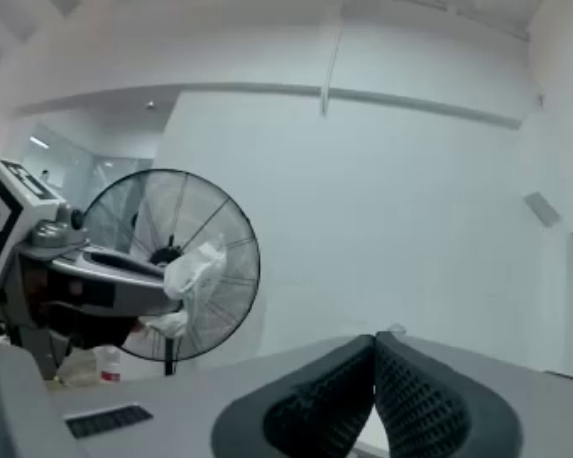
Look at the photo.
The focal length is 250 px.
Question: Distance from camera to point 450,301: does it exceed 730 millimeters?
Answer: Yes.

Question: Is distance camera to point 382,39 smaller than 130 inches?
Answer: Yes.

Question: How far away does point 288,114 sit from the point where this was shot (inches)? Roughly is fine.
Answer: 65 inches.

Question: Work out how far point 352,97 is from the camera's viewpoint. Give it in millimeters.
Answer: 1534 millimeters.

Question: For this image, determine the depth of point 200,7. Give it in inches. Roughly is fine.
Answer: 79 inches.

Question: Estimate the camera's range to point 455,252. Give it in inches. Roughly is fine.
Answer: 48 inches.

